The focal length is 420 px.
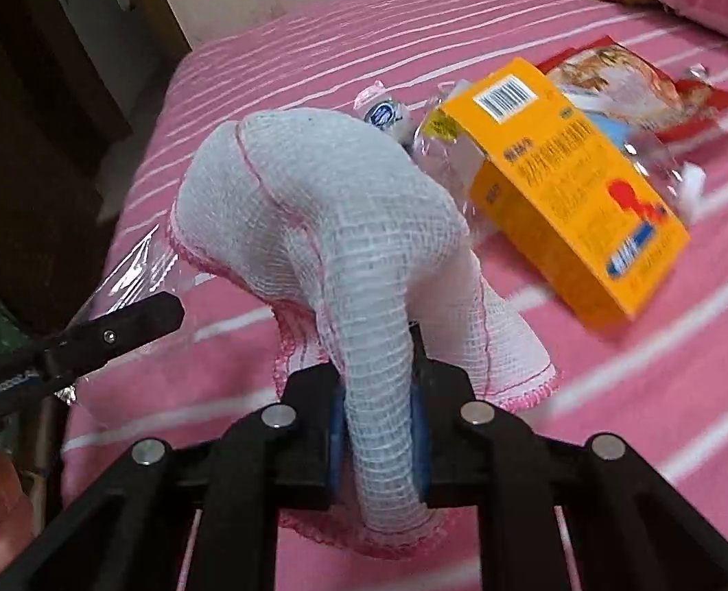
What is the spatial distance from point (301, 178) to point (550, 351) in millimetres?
176

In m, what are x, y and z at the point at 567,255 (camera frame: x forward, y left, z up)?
(0.193, -0.102, 0.018)

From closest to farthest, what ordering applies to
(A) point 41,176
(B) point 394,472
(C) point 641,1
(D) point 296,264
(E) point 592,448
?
(E) point 592,448
(B) point 394,472
(D) point 296,264
(C) point 641,1
(A) point 41,176

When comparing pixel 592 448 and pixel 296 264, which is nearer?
pixel 592 448

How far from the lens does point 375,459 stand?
0.290 feet

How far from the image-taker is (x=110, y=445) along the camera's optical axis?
258 millimetres

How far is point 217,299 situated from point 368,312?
0.245m

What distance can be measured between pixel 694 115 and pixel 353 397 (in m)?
0.358

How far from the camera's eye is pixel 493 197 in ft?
0.692

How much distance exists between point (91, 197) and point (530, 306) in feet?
6.358

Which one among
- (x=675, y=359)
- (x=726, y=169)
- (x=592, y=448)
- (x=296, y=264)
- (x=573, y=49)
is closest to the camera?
(x=592, y=448)

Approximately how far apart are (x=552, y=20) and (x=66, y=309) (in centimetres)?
154.6

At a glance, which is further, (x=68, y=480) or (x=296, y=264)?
(x=68, y=480)

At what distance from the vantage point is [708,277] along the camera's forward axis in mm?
200

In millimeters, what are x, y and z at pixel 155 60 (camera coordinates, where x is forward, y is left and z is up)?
(2770, 1754, 1863)

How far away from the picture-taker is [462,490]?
6.9 cm

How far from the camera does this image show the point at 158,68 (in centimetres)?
270.3

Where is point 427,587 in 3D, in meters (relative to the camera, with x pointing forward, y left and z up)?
(0.162, -0.028, -0.139)

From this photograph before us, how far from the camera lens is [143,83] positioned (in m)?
2.508

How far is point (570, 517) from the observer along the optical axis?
6.7 cm

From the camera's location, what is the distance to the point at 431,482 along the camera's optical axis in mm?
69

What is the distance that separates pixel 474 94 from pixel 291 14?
939 mm

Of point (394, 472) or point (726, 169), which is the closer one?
point (394, 472)
